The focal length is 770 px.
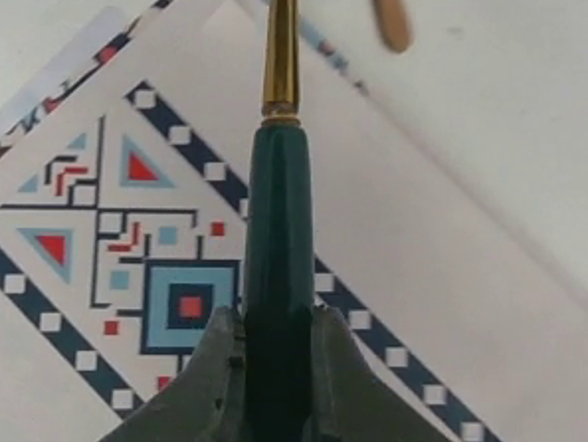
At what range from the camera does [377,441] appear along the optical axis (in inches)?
3.27

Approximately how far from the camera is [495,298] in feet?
0.905

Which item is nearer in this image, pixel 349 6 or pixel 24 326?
pixel 24 326

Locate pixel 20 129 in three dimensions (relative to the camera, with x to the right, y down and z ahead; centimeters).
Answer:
(-9.8, -3.3, 27.7)

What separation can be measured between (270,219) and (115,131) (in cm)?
15.1

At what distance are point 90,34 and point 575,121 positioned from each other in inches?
7.19

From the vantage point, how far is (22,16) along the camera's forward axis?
0.283m

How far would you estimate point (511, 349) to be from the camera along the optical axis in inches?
10.76

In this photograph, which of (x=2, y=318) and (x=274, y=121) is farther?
(x=2, y=318)

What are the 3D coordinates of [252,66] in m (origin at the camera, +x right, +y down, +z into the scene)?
(-0.015, -0.056, 0.284)

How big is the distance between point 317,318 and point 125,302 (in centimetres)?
14.8

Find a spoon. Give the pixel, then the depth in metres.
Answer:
(280, 199), 0.143 metres

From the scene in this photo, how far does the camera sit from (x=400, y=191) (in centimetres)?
28.0

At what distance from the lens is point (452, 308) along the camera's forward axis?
27.5 centimetres

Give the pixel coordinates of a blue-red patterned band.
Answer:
[99, 219]

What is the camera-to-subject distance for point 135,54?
0.283 m

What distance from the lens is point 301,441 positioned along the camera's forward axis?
13.8cm

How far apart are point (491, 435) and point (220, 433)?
0.204 m

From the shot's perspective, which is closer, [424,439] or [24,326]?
[424,439]
